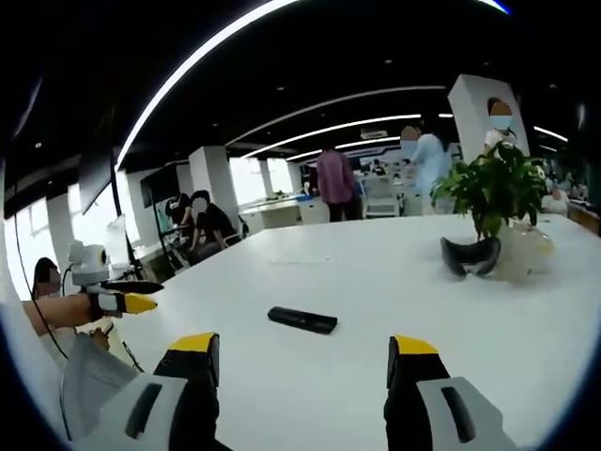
So how far away from us is the spot at pixel (241,158) in this picture?
a: 8.6 metres b: 4.1 metres
-> b
In this picture, how far from the camera is the spot at pixel (193,204)?
a: 0.5 metres b: 2.0 metres c: 1.0 metres
-> b
If I'm looking through this camera, how far away is the spot at pixel (225,160)?
a: 5.1 metres b: 3.4 metres c: 2.2 metres d: 7.7 metres
-> b
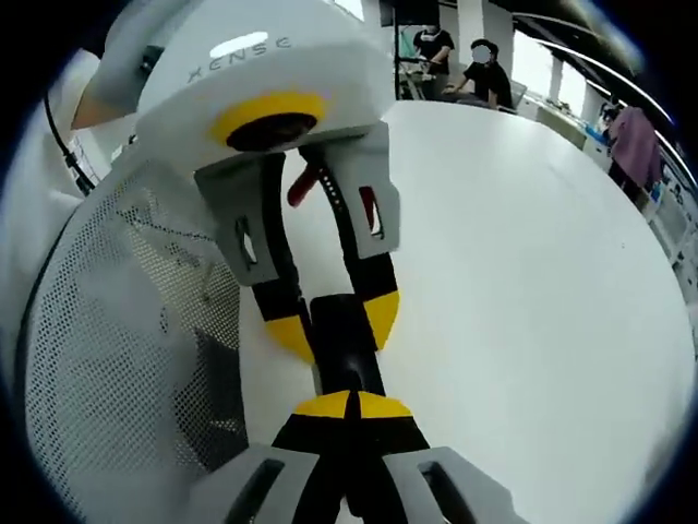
So how far away from us is the spot at pixel (314,284) in this picture?
a: 0.5 metres b: 0.1 metres c: 0.2 metres d: 0.3 metres
-> c
In this picture, how far from the camera is the spot at pixel (238,210) (m)?
-> 0.1 metres
If I'm looking through this camera, how far away is the spot at pixel (327,272) (m)?
-> 0.2 metres
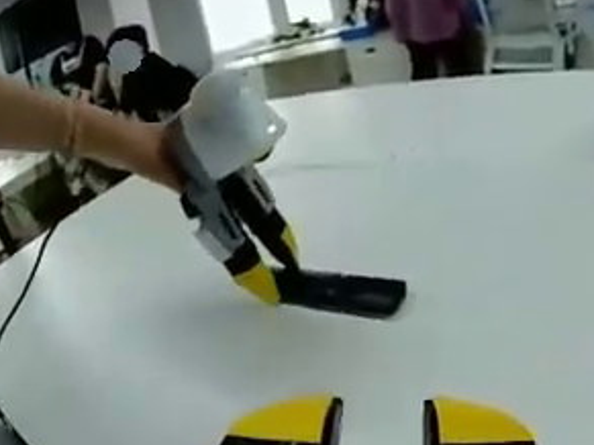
So how far away from us is the spot at pixel (366,341) in this picture (m)?
-> 0.3 metres
In this picture, how far from the camera is the spot at pixel (472,45)?
a: 6.6 metres b: 3.7 metres c: 1.2 metres d: 2.1 metres
-> d
If I'm looking through this camera, how far away is the spot at pixel (290,107)?
a: 2.3 metres b: 0.3 metres c: 1.2 metres d: 0.6 metres
-> c
